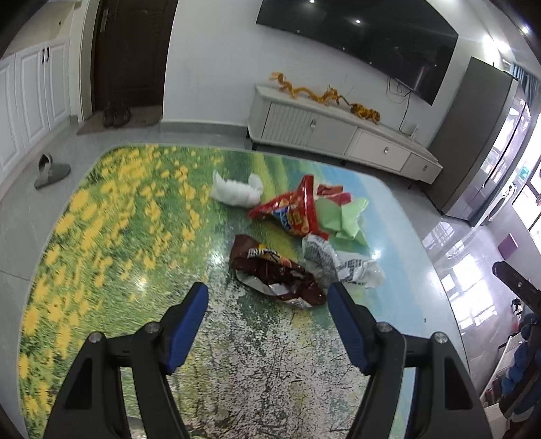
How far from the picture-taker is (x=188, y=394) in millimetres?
113

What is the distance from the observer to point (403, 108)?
138.0 cm

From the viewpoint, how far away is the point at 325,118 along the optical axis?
44.35 inches

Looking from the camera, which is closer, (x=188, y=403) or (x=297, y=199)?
(x=188, y=403)

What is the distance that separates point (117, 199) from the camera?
225 mm

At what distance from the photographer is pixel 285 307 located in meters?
0.190

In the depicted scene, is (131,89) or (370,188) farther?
(131,89)

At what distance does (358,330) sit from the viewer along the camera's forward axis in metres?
0.072

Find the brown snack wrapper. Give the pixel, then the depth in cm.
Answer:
[275,272], 18.6 cm

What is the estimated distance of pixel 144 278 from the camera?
0.171m

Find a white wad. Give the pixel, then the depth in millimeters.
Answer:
[237,193], 246 millimeters

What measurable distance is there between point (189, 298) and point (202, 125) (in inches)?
58.09

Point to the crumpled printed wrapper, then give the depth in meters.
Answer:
(337, 261), 0.178 meters

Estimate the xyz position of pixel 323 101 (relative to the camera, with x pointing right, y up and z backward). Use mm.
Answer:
(340, 764, -1194)

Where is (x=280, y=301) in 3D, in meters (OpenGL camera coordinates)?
(0.009, -0.078, -0.193)

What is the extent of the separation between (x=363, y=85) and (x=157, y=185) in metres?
1.589

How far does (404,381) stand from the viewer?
5.79 inches

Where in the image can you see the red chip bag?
[292, 213]

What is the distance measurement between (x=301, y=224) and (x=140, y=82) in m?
2.077

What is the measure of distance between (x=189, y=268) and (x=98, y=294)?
3.95 inches

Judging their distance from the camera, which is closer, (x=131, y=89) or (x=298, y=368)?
(x=298, y=368)

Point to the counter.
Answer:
(98,258)

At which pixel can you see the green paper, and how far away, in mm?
(347, 217), 248 mm
